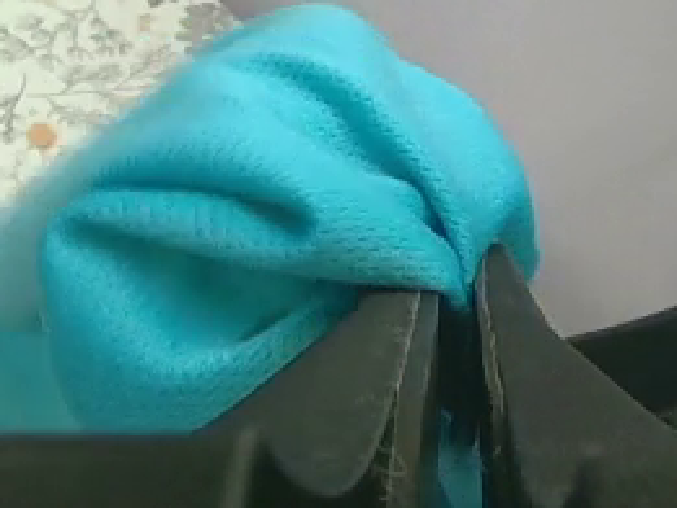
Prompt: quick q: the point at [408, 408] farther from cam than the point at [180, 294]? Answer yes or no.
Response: No.

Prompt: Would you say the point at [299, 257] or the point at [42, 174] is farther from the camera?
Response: The point at [42, 174].

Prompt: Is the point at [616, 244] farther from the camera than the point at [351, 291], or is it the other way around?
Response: The point at [616, 244].

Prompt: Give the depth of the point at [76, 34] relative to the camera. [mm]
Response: 768 mm.

